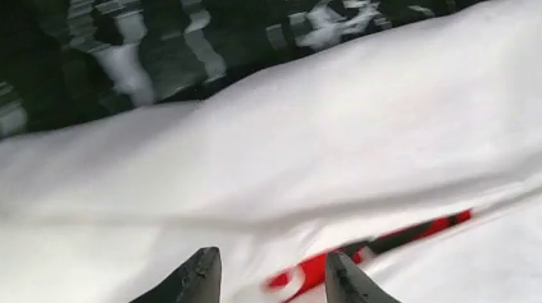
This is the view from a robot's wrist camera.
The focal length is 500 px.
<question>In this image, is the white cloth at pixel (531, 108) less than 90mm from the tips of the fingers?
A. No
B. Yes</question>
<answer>A</answer>
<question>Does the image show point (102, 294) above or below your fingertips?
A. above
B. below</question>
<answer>B</answer>
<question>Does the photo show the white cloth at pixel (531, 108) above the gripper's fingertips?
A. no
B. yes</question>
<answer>B</answer>
